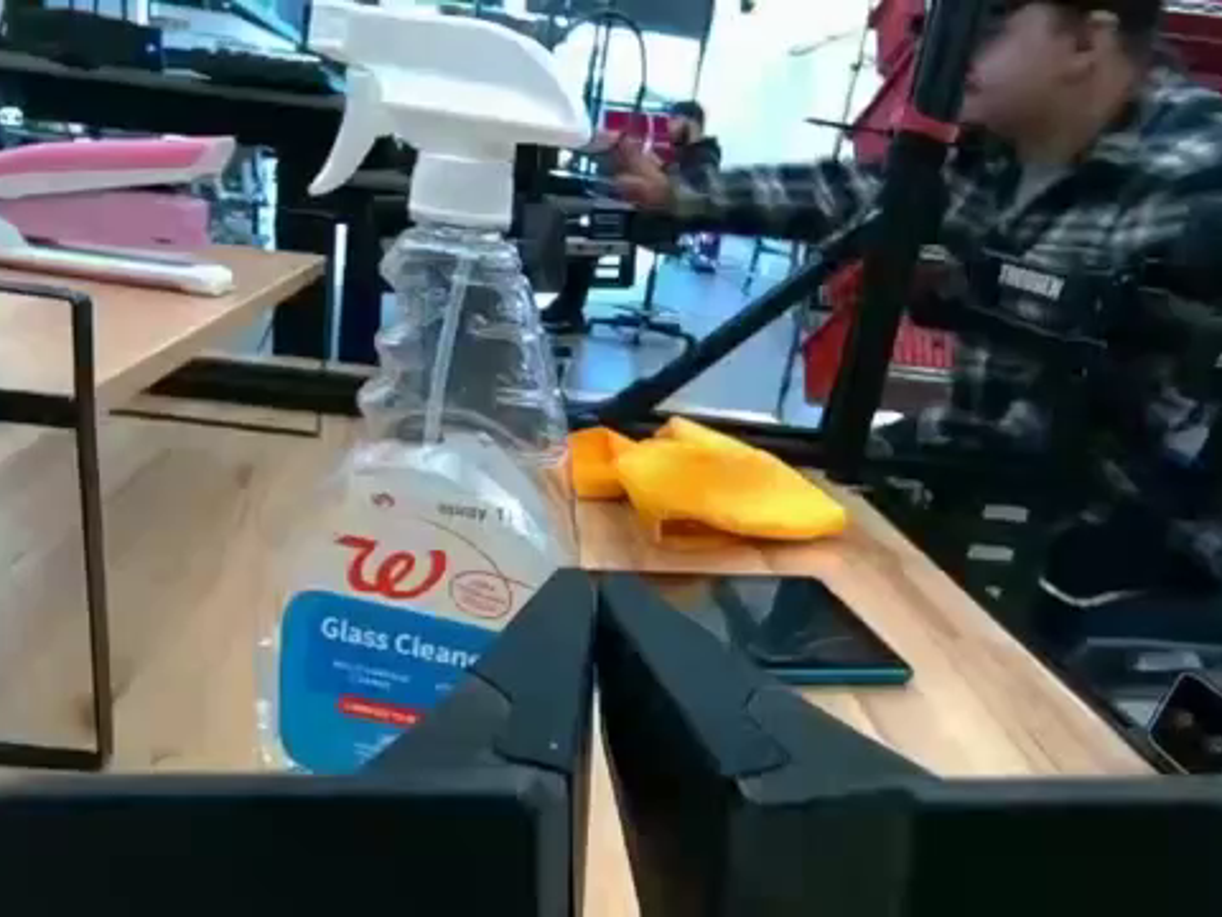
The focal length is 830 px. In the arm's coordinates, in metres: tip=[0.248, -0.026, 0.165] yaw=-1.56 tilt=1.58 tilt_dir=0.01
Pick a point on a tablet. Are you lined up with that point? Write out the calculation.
Tablet: at (803, 627)
Where the gripper would land if it went straight down: below the image
Gap right in the image ~ 0.180 m
Gap up in the image ~ 0.342 m
Image right, in the arm's axes = (cos(yaw), sin(yaw)) = (cos(-1.56), sin(-1.56)) = (0.011, -1.000)
Image up, in the arm's axes = (-sin(yaw), cos(yaw)) = (1.000, 0.011)
Move = gap right * image right + gap up * image up = 0.180 * (0.011, -1.000) + 0.342 * (1.000, 0.011) = (0.344, -0.176) m
Target = tip + move = (0.248, -0.026) + (0.344, -0.176) = (0.592, -0.202) m
Distance to move = sqrt(0.344**2 + (-0.176)**2) = 0.386 m
Lined up (within 0.02 m)? 0.386 >= 0.02, so no
